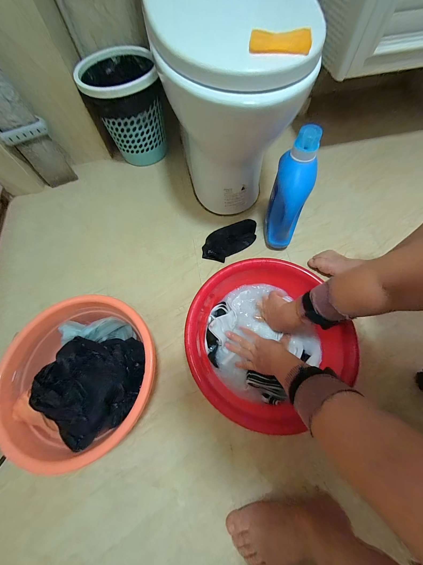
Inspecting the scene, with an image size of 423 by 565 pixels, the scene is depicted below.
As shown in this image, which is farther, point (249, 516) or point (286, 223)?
point (286, 223)

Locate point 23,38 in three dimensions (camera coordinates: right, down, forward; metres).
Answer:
(-0.502, -0.650, 0.554)

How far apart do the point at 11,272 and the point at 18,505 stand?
1.996 feet

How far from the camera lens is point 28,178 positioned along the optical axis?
0.769m

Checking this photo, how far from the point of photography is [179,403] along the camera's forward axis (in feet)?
1.729

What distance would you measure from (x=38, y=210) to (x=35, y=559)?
3.083ft

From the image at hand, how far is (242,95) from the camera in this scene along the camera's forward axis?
361 millimetres

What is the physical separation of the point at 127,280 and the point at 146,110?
0.562m

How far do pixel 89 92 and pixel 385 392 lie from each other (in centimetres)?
116.2

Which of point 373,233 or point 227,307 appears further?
point 373,233

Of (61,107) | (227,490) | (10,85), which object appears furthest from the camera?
(61,107)

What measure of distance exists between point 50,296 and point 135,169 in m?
0.582

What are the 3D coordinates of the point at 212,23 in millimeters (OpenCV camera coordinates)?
(4, -822, 659)

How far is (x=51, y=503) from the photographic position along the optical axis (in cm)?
42.5

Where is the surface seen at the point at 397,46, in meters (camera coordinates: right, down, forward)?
(0.493, -0.624, 0.549)

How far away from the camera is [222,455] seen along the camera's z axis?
1.567 ft

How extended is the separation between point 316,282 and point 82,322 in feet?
2.009

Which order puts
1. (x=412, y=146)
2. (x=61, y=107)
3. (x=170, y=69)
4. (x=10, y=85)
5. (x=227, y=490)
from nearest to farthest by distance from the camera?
(x=170, y=69) → (x=227, y=490) → (x=10, y=85) → (x=61, y=107) → (x=412, y=146)

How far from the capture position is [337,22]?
530 mm

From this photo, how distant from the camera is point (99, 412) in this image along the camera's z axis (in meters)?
0.422

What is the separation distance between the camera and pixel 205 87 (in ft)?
1.211

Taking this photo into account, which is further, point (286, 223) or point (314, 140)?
point (286, 223)

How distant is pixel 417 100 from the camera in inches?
28.93
